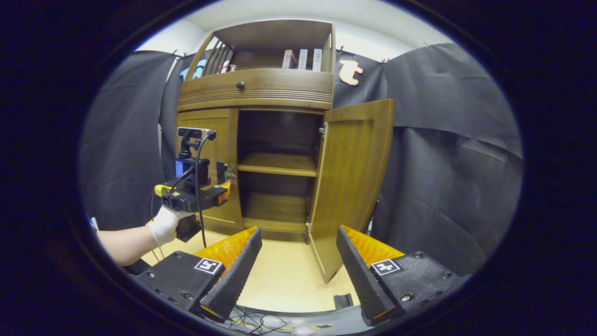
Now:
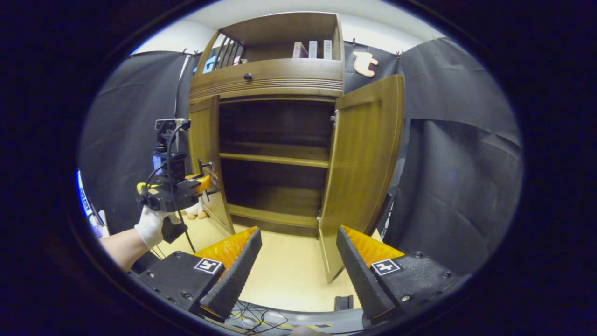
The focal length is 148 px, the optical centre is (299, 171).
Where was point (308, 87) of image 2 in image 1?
[299, 99]
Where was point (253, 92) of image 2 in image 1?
[245, 101]
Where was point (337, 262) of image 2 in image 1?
[333, 263]
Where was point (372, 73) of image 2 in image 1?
[356, 81]
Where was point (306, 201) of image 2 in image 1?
[293, 208]
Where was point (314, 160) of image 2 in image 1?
[302, 169]
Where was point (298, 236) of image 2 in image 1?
[287, 242]
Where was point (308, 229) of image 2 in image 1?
[297, 234]
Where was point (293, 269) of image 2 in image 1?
[287, 273]
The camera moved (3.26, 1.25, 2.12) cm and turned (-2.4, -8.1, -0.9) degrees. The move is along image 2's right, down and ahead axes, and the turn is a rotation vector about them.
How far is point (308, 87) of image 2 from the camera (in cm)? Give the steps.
Same point in image 1: (299, 99)
Lens distortion: too large to triangulate
Depth by eye ≈ 35.8 cm
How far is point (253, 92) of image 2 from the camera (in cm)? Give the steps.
Same point in image 1: (245, 101)
Lens distortion: too large to triangulate
Depth by eye ≈ 37.5 cm
